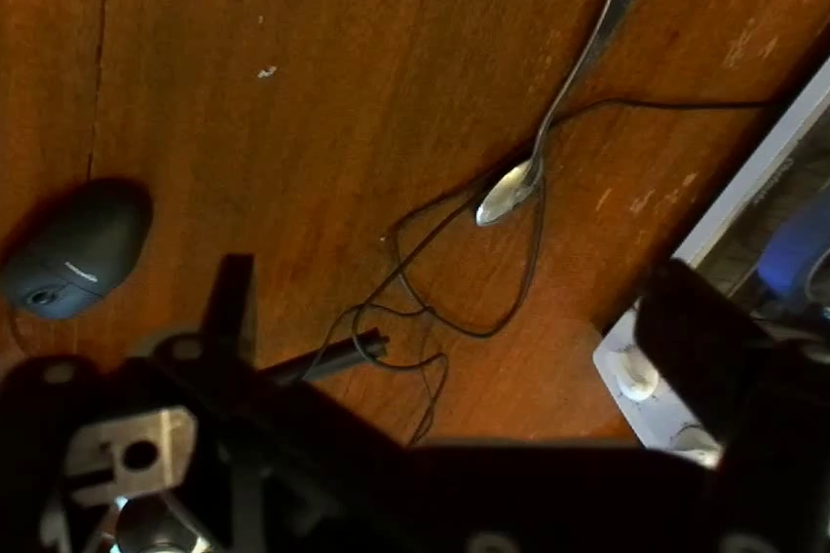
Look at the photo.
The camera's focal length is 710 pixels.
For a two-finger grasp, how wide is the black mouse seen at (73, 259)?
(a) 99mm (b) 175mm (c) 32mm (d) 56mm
d

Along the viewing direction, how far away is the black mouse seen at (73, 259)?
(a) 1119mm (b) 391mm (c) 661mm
b

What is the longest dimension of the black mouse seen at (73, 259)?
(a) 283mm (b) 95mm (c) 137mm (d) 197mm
b

